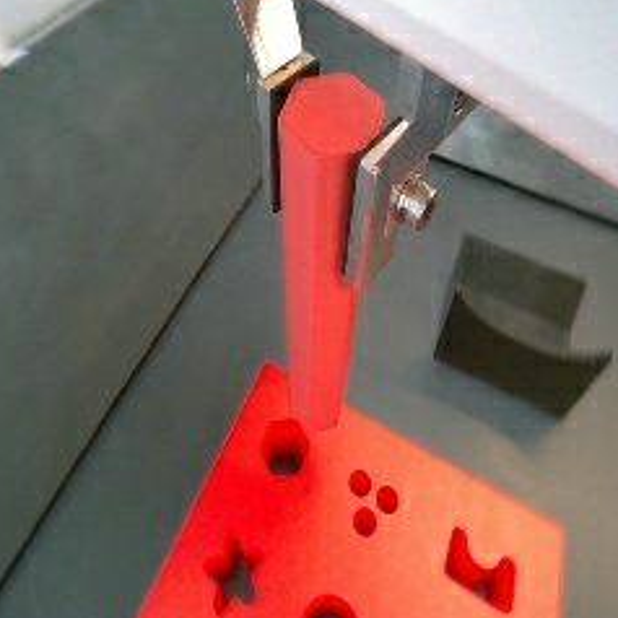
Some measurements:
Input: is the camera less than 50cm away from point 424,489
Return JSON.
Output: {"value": true}
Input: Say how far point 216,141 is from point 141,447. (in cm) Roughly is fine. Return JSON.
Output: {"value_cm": 26}
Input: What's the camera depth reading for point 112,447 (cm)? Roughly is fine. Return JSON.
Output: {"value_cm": 34}
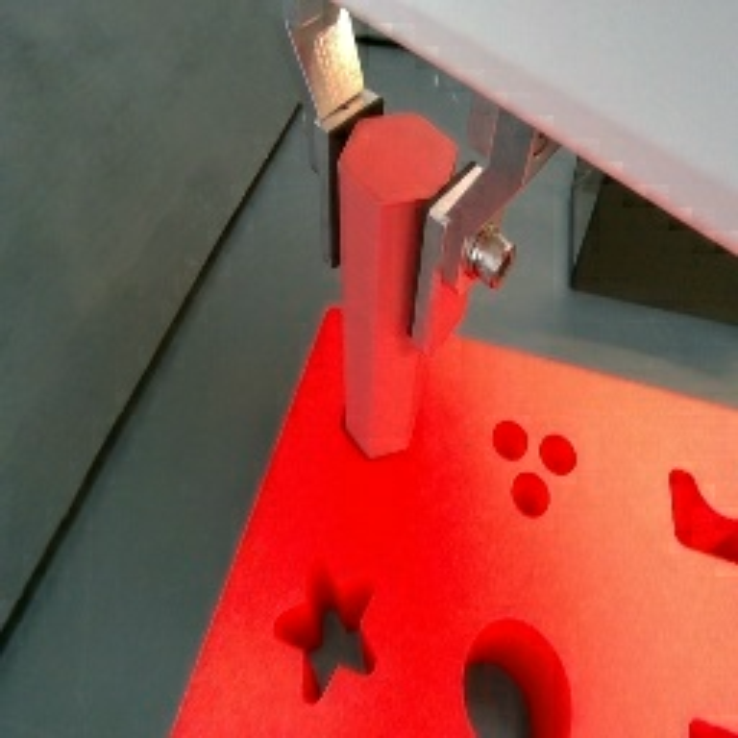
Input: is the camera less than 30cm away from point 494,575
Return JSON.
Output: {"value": true}
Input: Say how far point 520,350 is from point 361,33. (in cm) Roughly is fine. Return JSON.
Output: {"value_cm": 35}
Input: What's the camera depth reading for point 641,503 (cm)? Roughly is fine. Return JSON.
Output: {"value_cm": 18}
